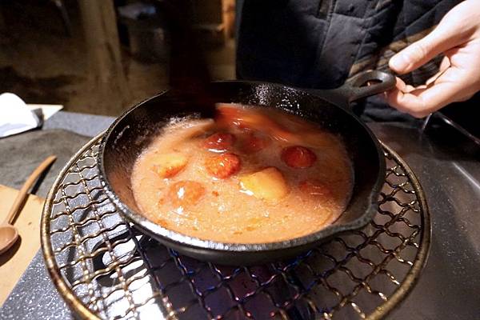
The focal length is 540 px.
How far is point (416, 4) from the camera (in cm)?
46.2
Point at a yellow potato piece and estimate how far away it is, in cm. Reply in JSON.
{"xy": [266, 184], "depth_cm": 36.5}
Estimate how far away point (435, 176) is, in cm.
44.1
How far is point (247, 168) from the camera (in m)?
0.38
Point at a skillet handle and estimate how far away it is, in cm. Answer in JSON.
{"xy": [359, 87], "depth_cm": 40.0}
